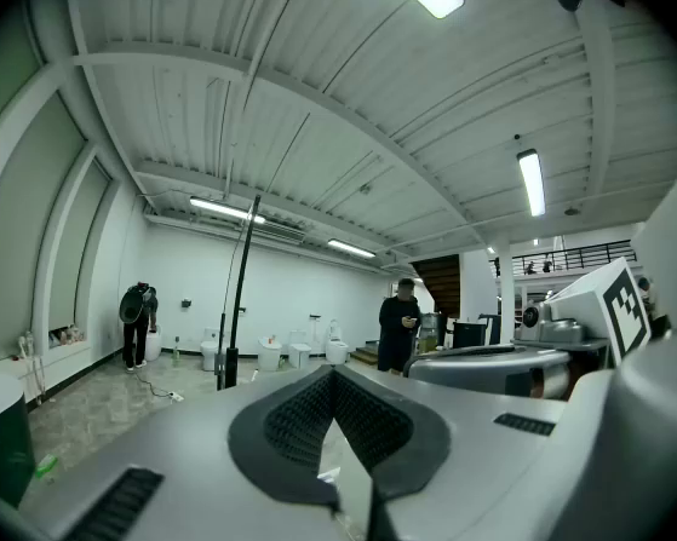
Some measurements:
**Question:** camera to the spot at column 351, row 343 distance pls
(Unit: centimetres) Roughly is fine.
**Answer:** 503 centimetres

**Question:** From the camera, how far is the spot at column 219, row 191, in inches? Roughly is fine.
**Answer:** 87 inches

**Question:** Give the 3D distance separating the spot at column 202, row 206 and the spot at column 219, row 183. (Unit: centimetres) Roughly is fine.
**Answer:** 49 centimetres

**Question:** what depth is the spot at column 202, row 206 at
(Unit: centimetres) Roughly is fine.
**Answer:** 236 centimetres

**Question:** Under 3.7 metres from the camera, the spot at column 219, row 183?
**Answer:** yep

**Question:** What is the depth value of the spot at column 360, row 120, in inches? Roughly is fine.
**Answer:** 53 inches

